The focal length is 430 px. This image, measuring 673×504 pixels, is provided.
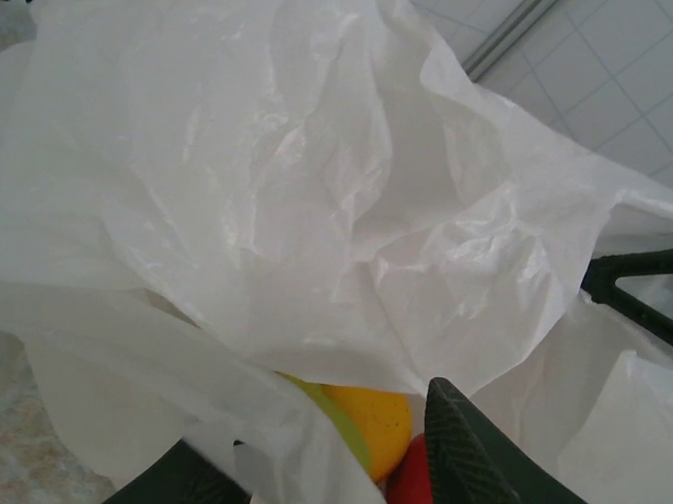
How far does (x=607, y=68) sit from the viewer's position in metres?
0.596

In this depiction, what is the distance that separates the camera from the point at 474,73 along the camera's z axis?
2.362ft

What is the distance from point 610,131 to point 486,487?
68.7cm

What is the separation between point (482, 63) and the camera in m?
0.706

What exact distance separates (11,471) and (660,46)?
0.774m

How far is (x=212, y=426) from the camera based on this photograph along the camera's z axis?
71mm

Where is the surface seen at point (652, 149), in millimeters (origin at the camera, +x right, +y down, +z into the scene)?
(424, -138, 569)

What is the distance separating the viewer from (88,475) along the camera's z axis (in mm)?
231

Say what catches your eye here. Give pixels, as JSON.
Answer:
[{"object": "yellow fruit", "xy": [376, 423]}, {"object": "red fruit", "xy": [408, 484]}]

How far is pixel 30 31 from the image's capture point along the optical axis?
347 mm

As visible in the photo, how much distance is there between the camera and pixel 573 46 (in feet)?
2.047

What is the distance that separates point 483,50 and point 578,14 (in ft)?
0.455

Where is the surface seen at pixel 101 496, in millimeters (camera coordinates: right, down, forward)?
(-128, 133, 229)

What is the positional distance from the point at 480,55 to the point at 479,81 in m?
0.047

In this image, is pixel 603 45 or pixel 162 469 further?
pixel 603 45

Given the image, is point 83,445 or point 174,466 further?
point 83,445

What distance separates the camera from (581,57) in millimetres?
618

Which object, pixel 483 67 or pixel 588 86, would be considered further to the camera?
pixel 483 67
